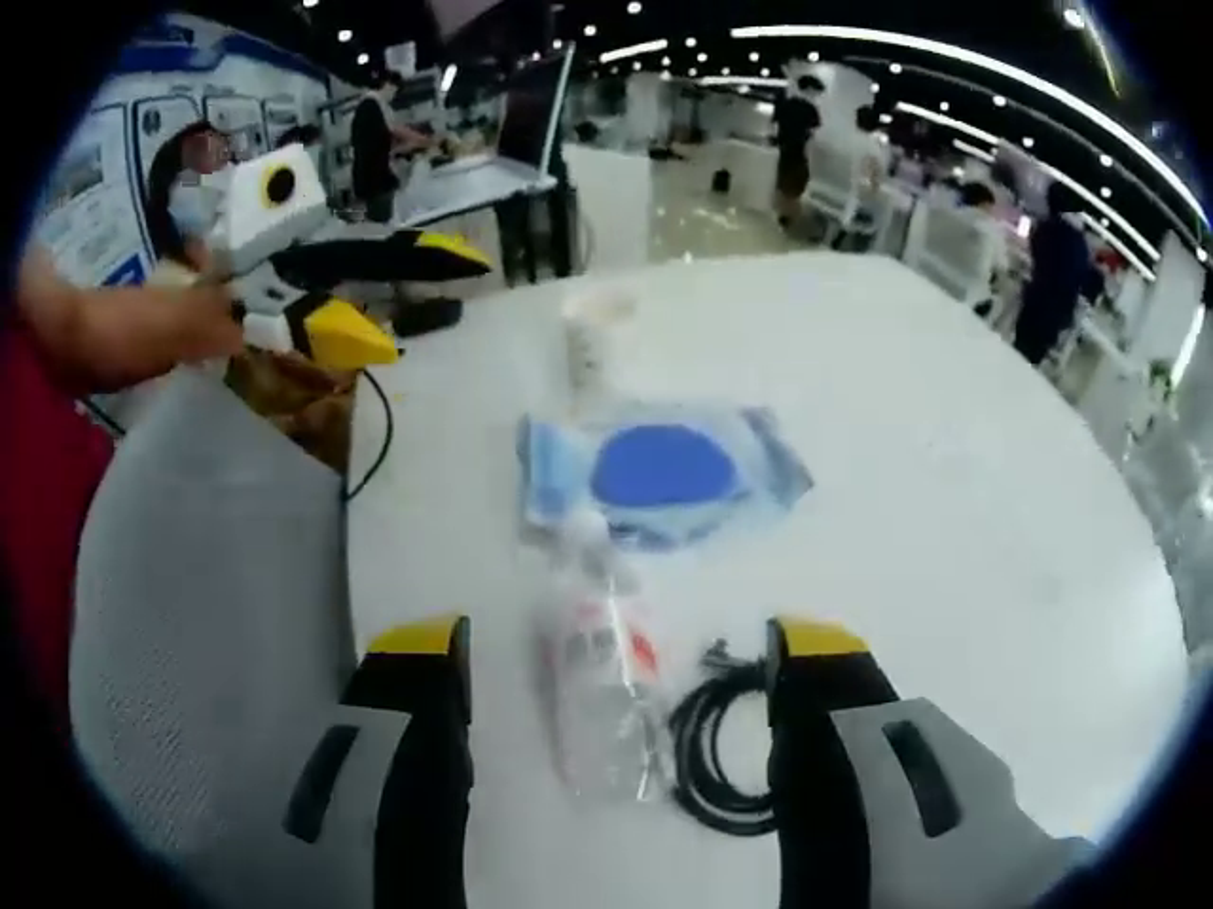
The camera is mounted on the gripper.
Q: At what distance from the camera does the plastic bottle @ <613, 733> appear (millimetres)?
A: It's 153 mm away.
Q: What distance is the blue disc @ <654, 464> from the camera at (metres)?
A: Roughly 0.316 m.
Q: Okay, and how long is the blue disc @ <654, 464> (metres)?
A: Roughly 0.111 m at its longest.
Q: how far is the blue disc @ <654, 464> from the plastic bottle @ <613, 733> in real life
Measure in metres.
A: Straight line: 0.204 m.
